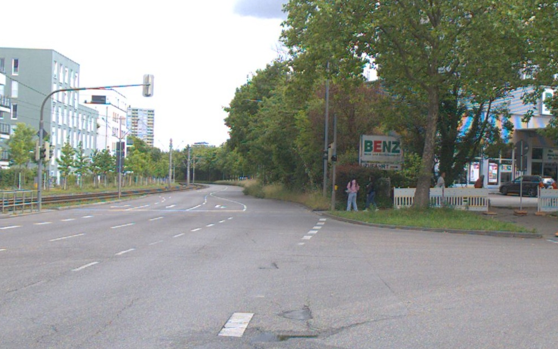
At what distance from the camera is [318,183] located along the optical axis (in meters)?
52.3

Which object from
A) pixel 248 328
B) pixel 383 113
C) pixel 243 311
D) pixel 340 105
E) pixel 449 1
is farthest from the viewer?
pixel 340 105

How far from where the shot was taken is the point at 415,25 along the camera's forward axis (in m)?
37.1

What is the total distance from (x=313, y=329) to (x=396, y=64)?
98.9ft

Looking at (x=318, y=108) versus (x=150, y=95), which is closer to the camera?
(x=150, y=95)

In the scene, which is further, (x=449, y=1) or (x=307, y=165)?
(x=307, y=165)

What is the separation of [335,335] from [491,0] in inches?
875

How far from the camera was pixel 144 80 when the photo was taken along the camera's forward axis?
43512 mm

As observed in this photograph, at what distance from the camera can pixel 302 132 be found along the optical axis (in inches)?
1978

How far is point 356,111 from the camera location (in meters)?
50.2

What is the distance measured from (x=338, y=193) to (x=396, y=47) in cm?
741

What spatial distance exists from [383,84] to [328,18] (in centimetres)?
1257

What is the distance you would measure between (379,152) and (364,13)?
38.5 feet

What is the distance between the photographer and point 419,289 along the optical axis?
12743mm

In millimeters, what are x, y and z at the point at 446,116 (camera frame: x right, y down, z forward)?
(8049, -2659, 42922)

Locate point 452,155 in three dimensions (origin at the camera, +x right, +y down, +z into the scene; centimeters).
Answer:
(847, -88, 4367)

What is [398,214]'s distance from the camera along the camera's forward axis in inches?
1389

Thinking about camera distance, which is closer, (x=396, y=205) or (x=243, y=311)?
(x=243, y=311)

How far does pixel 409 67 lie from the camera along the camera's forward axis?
36646 mm

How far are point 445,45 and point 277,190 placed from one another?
3391cm

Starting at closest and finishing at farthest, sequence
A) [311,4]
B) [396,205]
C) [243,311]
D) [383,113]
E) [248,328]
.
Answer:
[248,328], [243,311], [311,4], [396,205], [383,113]

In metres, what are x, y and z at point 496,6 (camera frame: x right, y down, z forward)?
(7.14, -5.26, 29.33)

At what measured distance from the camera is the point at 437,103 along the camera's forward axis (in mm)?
36777
